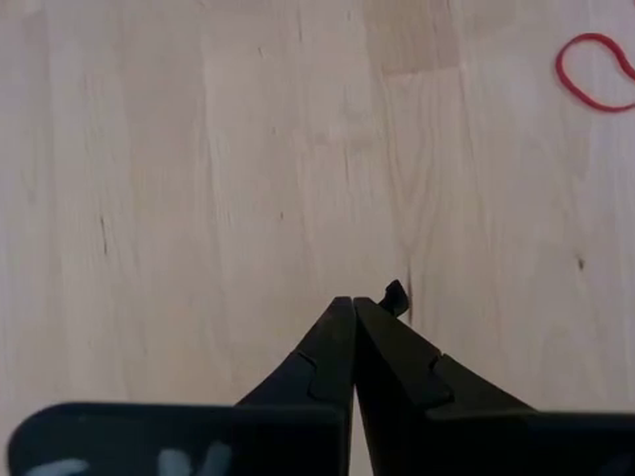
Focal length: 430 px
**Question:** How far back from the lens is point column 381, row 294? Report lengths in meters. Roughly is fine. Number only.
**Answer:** 0.22

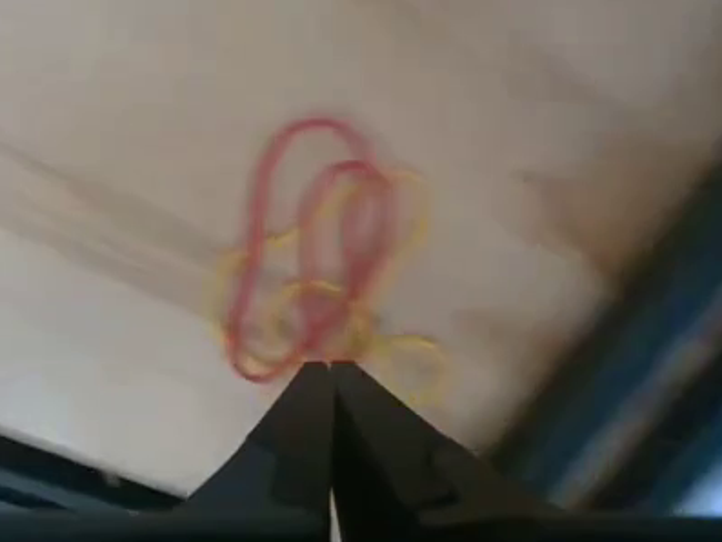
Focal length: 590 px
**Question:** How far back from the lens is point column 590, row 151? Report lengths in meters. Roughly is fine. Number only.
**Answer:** 0.19

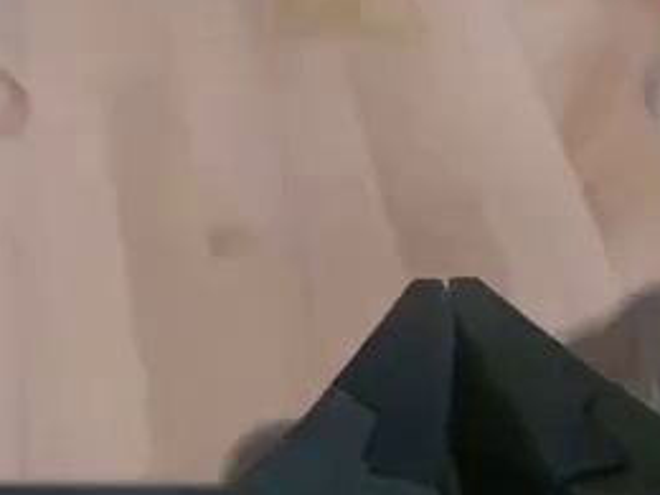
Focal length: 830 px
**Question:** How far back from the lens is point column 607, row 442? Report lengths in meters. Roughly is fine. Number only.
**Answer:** 0.06

